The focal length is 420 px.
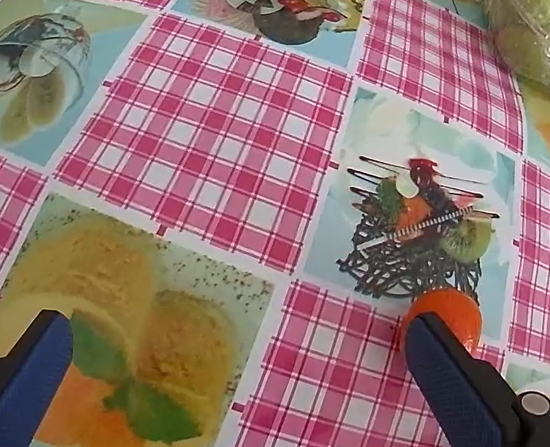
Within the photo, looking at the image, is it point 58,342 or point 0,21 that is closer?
point 58,342

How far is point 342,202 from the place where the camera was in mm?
209

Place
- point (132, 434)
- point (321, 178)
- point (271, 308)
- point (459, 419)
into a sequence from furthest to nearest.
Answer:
point (321, 178) > point (271, 308) > point (132, 434) > point (459, 419)

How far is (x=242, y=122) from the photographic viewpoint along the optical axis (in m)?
0.21

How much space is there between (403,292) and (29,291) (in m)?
0.17

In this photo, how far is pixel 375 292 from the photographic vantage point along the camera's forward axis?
19.5 centimetres

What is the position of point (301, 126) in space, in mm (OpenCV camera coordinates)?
(14, -51, 220)

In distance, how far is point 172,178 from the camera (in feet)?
0.65

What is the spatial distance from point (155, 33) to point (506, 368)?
275 millimetres

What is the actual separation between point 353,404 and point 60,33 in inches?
10.28

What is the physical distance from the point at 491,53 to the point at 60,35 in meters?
0.32

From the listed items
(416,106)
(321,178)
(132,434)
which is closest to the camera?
(132,434)

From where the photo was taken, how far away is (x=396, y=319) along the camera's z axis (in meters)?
0.19

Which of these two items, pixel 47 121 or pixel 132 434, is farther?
pixel 47 121

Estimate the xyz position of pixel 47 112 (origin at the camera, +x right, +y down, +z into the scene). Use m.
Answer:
(-0.121, -0.059, 0.196)

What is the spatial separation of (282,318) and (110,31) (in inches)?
7.53

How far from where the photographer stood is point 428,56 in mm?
261

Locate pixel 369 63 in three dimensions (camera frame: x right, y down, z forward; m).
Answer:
(0.060, -0.099, 0.246)

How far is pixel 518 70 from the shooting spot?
0.892 ft

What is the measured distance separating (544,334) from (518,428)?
17.5cm

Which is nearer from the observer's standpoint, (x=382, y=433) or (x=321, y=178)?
(x=382, y=433)

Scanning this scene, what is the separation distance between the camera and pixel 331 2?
0.27 metres

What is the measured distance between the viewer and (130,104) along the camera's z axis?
207 mm
